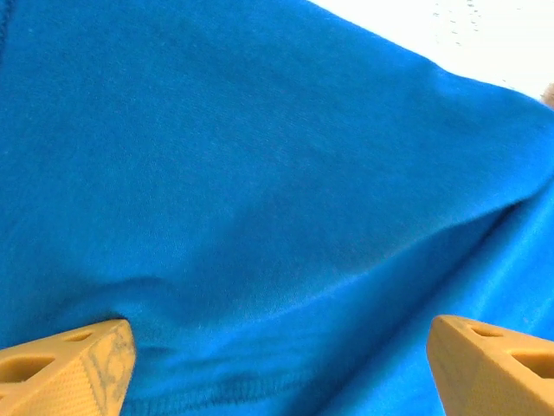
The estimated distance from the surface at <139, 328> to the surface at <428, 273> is 0.10 meters.
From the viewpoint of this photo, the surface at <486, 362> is 0.07 meters away.
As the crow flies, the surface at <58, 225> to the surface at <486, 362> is 0.10 meters.
